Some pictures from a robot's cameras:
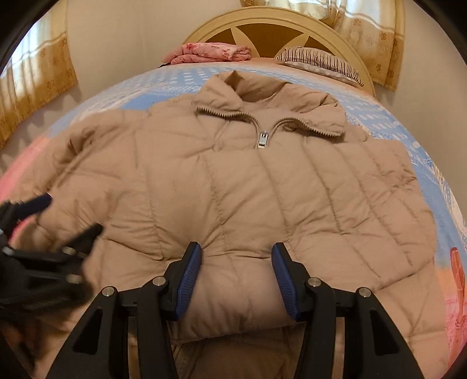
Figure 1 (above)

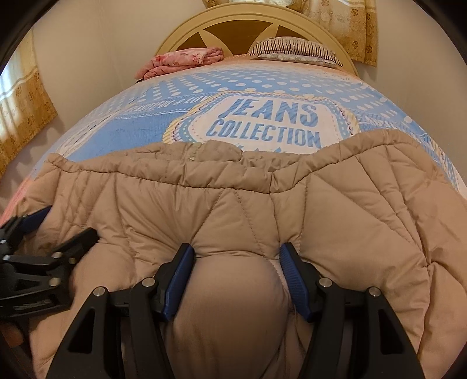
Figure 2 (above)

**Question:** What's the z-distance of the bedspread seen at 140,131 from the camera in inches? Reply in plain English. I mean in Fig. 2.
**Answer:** From where the picture was taken, the bedspread seen at 140,131 is about 11.8 inches away.

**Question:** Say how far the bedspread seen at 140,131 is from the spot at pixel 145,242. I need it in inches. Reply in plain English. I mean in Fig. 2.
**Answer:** Measured point to point, the bedspread seen at 140,131 and the spot at pixel 145,242 are 11.0 inches apart.

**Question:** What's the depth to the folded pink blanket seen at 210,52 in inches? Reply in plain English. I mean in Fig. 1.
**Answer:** The z-distance from the camera to the folded pink blanket seen at 210,52 is 32.4 inches.

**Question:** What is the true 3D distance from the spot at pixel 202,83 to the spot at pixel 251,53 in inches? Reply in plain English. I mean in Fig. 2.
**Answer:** The real-world distance between the spot at pixel 202,83 and the spot at pixel 251,53 is approximately 28.3 inches.

